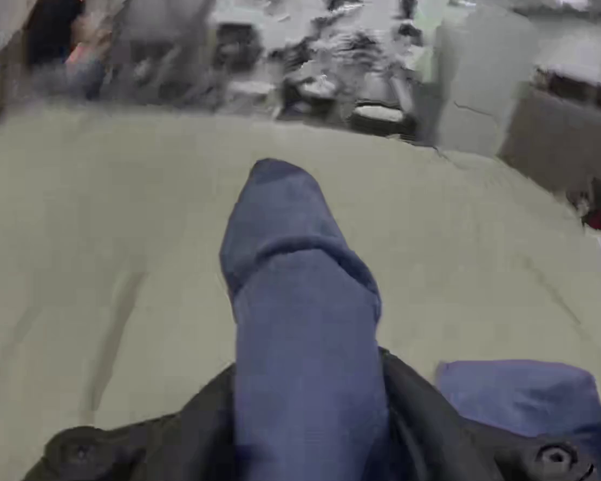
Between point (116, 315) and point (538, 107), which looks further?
point (538, 107)

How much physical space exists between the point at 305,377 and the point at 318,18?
3.893 meters

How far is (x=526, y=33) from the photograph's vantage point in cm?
214.0

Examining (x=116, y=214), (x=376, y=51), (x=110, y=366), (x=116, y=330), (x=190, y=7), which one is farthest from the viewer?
(x=376, y=51)

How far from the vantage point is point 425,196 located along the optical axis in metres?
0.637

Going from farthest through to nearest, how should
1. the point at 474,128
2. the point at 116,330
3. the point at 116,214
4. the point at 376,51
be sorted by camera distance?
the point at 474,128 → the point at 376,51 → the point at 116,214 → the point at 116,330

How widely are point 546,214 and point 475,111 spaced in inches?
107.25

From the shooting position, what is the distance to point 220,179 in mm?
573

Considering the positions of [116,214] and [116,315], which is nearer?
[116,315]

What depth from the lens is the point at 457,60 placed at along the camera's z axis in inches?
96.93

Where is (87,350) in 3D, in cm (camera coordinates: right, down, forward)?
(-19.6, 10.7, 23.4)

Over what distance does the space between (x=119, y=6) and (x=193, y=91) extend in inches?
18.82

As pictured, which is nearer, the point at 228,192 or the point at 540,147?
the point at 228,192

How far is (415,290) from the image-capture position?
36.9 cm

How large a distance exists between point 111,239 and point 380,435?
412mm

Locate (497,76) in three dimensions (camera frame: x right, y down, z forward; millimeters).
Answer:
(2074, -1679, 2474)

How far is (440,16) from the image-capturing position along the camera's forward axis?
2.759 metres

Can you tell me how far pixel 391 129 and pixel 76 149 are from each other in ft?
8.952

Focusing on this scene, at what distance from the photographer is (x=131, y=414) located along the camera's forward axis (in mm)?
198

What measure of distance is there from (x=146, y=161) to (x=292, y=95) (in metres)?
3.198

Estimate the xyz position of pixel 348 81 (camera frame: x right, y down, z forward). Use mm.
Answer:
(598, -2021, 3542)

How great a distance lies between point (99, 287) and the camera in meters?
0.300

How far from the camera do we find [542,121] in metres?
0.861
